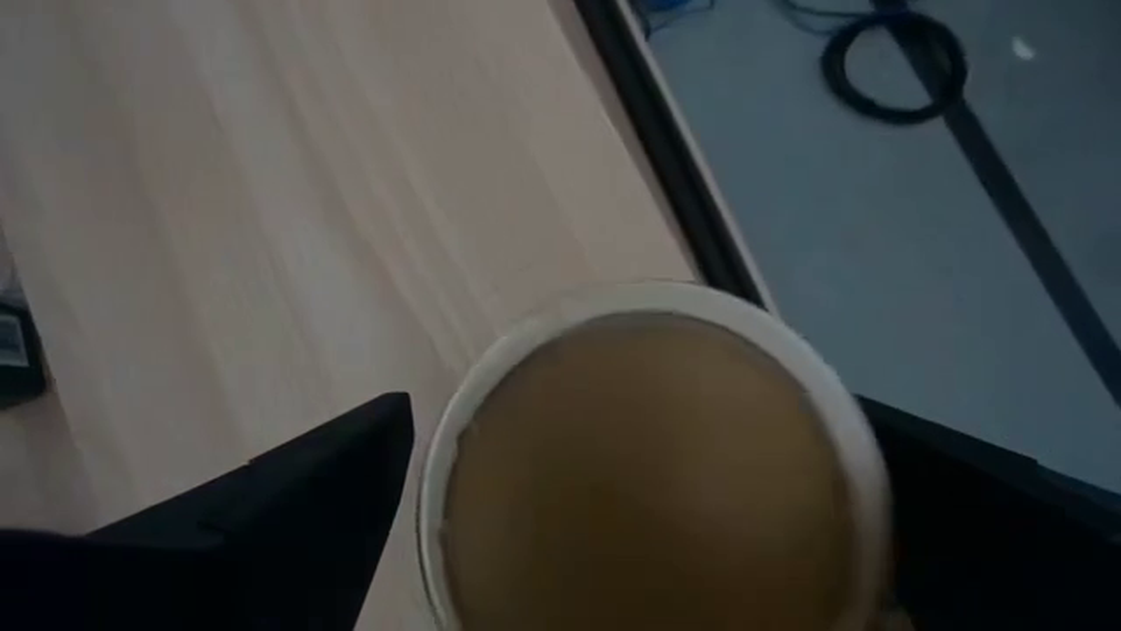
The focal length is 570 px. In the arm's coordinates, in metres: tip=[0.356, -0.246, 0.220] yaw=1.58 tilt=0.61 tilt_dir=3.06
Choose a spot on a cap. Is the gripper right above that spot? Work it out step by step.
Cap: pixel (648, 463)
Where the gripper would land: (620, 415)
Error right in the image: about -0.002 m
Error up in the image: about -0.009 m
Image right, in the arm's axes = (cos(yaw), sin(yaw)) = (cos(1.58), sin(1.58)) = (-0.009, 1.000)
Image up, in the arm's axes = (-sin(yaw), cos(yaw)) = (-1.000, -0.009)
Move = error right * image right + error up * image up = -0.002 * (-0.009, 1.000) + (-0.009) * (-1.000, -0.009) = (0.009, -0.002) m
Goal = tip + move = (0.356, -0.246) + (0.009, -0.002) = (0.365, -0.248) m
Length of the move = sqrt(0.009^2 + (-0.002)^2) = 0.009 m
Lined up (within 0.02 m)? 0.009 < 0.02, so yes
